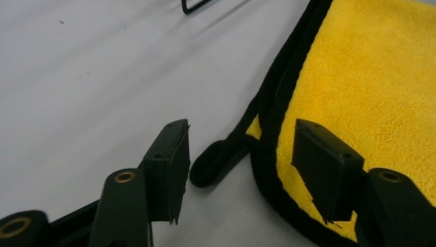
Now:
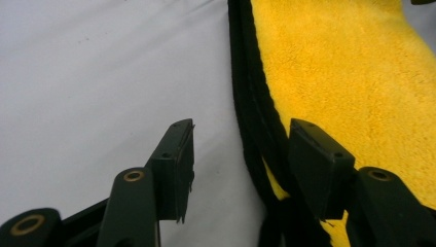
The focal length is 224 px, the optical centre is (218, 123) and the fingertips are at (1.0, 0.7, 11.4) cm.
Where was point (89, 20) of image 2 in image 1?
[89, 52]
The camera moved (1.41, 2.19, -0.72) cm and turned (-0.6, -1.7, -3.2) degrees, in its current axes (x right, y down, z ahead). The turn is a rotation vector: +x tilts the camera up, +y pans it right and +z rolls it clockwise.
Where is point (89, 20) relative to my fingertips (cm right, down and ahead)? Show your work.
Same point in image 1: (89, 52)
Lens distortion: small
Corrected for the turn = (89, 52) rotated by (0.6, 1.7, 3.2) degrees = (101, 44)
Shift in y = 44 - 20 = 24 px
Pixels from centre = 44 - 123 = -79 px
Depth = (focal length × move down - pixels from centre × move ahead) / shift = (224 × 2.19 - (-79) × (-0.72)) / 24 = (490.56 - 56.88) / 24 = 433.68 / 24 = 18.1 cm
Right of the camera ≈ -10.5 cm
Down from the camera ≈ -8.5 cm
Offset = (right, down, depth) - fingertips = (-10.5, -8.5, 18.1) - (1.0, 0.7, 11.4) = (-11.5, -9.2, 6.7) cm
Would the fingertips close on that exact spot? no
